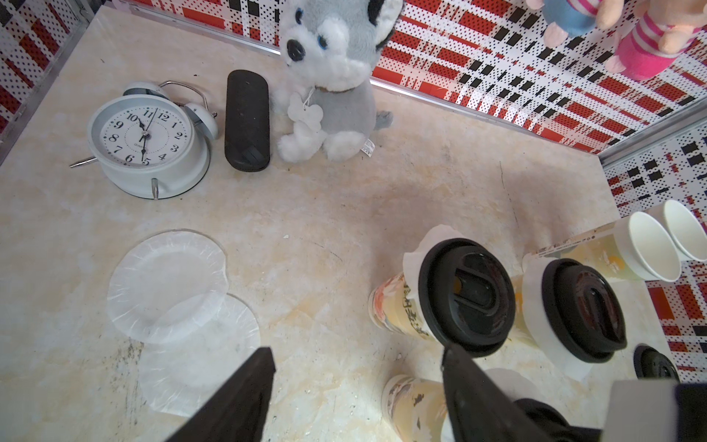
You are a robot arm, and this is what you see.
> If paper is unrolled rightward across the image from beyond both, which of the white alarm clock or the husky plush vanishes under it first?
the white alarm clock
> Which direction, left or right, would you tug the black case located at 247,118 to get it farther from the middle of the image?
left
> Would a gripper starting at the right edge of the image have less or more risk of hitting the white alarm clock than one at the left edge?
less
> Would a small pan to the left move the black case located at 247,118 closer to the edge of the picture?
no
